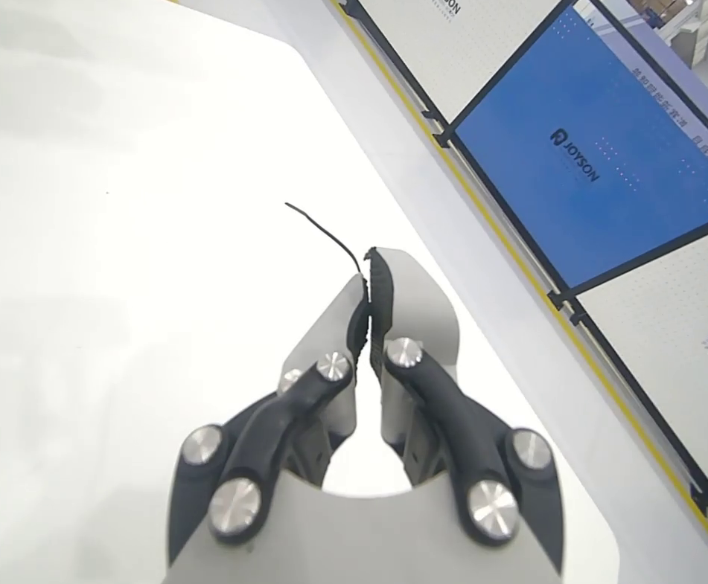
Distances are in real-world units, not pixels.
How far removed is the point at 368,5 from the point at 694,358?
3.109 m

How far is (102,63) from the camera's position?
1.189 feet

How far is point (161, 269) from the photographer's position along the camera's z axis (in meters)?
0.299

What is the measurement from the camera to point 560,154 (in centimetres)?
190.4

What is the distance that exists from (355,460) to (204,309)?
0.192 metres

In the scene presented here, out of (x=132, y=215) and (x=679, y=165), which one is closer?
(x=132, y=215)

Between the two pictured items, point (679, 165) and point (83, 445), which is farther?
point (679, 165)

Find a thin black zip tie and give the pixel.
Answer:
(321, 228)

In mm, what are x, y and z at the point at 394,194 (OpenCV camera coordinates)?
(236, -520, 1756)

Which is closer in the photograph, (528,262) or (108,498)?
(108,498)

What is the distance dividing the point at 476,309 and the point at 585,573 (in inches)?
53.90

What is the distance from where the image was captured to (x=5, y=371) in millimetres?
219

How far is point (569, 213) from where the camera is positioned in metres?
1.955

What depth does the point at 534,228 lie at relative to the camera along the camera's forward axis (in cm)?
212.5

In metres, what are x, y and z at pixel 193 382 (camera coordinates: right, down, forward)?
(-0.123, 0.070, 0.272)

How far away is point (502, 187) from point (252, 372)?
7.655 ft

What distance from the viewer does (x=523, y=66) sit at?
1.901m

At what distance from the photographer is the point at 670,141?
1.550m
